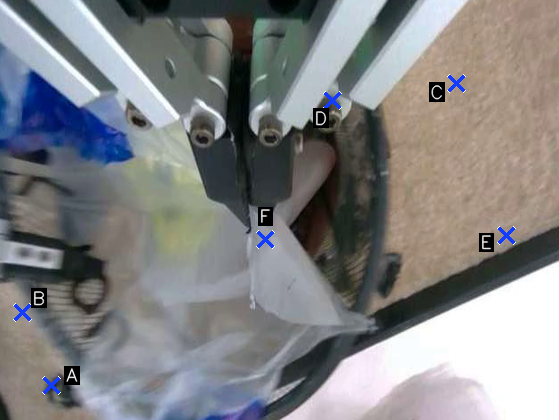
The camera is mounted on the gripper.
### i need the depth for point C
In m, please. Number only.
0.407

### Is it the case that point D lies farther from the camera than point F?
No

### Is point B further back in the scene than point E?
Yes

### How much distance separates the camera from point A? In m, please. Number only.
0.560

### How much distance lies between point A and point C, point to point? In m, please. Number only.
0.816

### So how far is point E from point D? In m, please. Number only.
0.501

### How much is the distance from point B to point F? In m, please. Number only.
0.623

